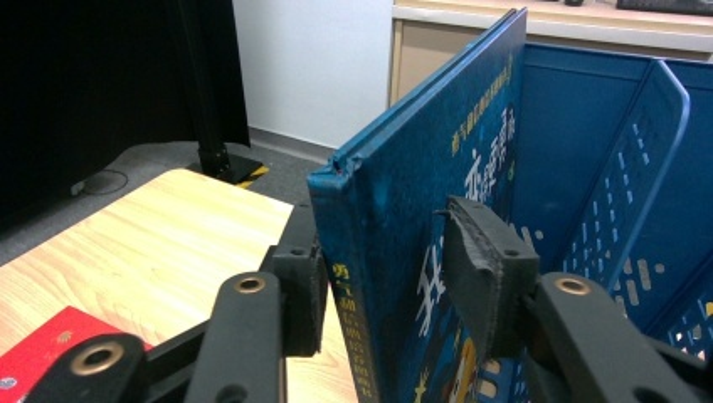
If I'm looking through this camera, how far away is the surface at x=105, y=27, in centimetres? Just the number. 132.1
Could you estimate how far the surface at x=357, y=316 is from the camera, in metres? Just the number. 0.068
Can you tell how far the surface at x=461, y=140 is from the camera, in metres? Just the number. 0.128
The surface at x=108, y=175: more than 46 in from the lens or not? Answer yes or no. yes
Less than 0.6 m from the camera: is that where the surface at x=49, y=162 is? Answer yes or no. no
